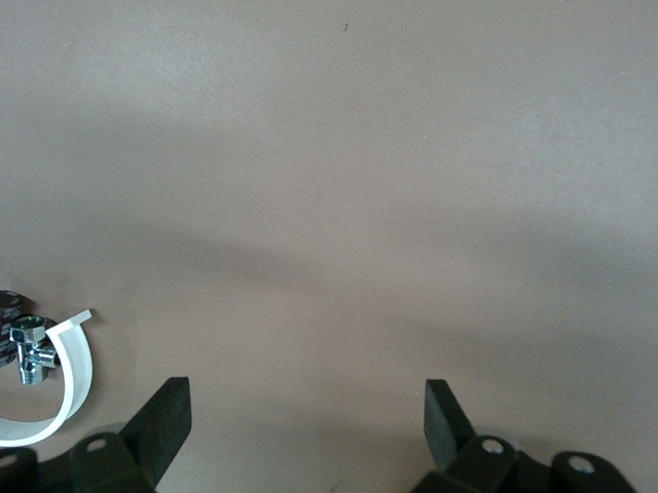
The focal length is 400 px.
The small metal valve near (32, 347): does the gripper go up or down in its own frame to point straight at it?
Down.
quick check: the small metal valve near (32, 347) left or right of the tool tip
Left.
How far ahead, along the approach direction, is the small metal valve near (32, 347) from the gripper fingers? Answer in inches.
About 6.5 inches.
